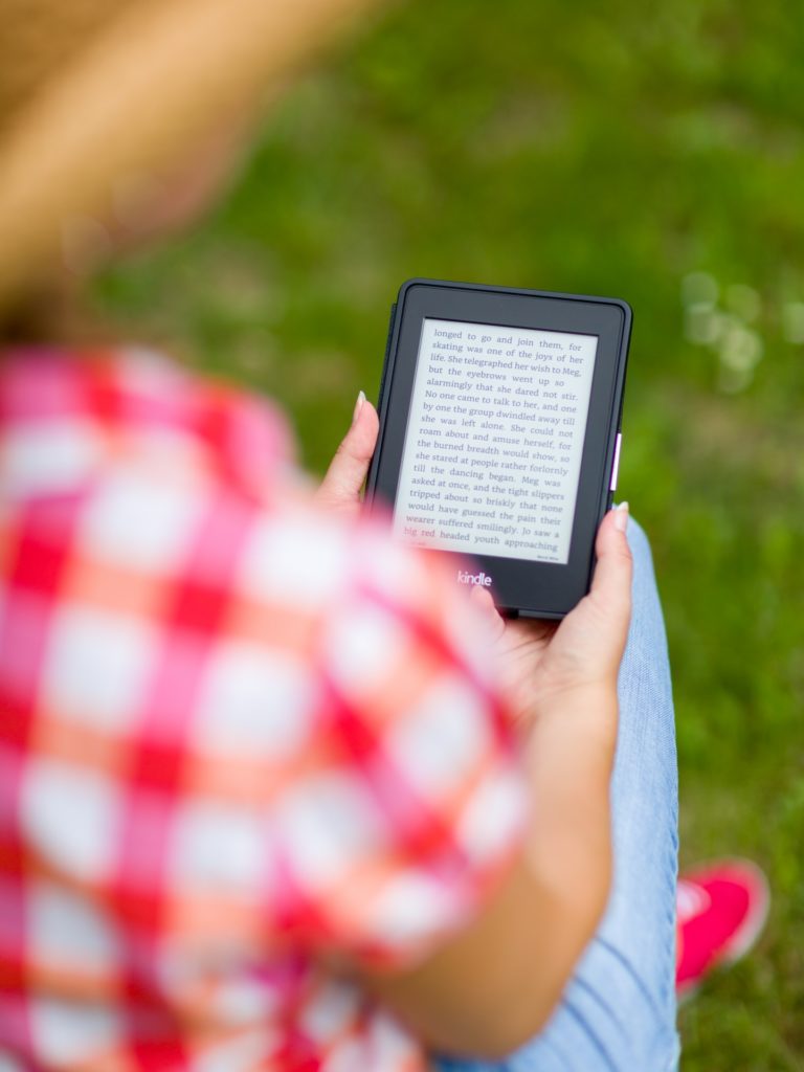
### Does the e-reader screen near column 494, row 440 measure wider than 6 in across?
No.

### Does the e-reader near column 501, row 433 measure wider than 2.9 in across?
Yes.

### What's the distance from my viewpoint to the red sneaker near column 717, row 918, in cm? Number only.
120.0

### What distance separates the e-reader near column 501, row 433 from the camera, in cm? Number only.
102.8

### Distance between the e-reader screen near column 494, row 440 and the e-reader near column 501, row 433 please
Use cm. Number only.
0.5

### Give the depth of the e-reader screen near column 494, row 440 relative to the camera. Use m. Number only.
1.028

